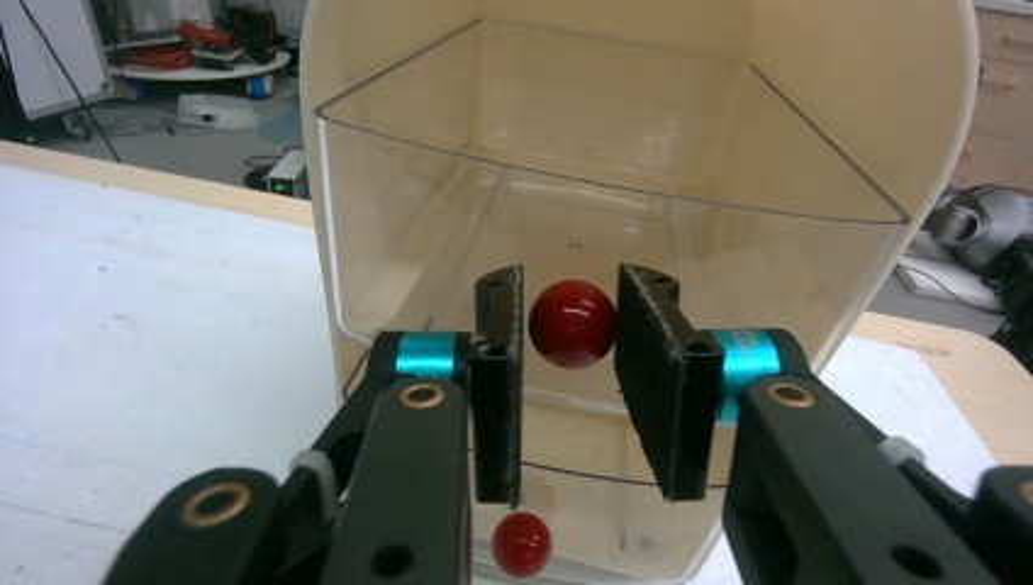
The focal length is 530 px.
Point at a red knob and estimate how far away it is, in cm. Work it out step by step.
Pixel: (573, 322)
Edge pixels: (572, 281), (572, 369)
Apparent span = 369 - 281 = 88 px
Actual span ≈ 1.9 cm
Distance from the camera = focal length · actual span / apparent span = 530 · 1.9 / 88 = 11.4 cm
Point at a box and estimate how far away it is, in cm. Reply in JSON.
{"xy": [853, 120], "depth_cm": 13.2}
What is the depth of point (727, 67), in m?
0.231
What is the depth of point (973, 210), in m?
1.678
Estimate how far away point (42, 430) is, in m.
0.220
